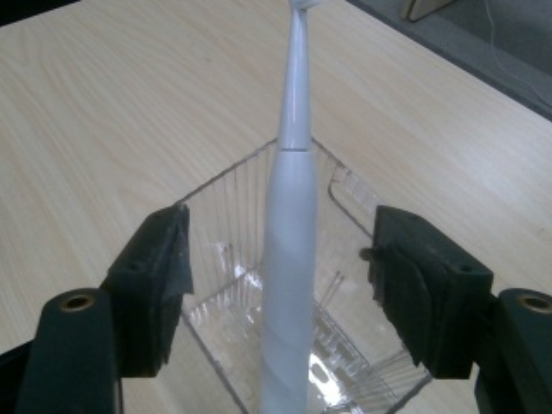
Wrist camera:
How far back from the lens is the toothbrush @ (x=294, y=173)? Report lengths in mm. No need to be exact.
159 mm

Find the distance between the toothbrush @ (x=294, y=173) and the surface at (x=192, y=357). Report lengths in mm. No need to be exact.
137 mm

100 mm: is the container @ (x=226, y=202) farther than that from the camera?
yep

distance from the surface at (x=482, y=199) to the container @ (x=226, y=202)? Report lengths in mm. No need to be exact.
224 mm

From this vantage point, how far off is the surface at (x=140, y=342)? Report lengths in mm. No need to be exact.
69 mm

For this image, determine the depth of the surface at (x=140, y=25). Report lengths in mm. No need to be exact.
408 mm

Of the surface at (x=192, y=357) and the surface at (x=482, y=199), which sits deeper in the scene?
the surface at (x=482, y=199)

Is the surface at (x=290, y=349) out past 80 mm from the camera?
yep

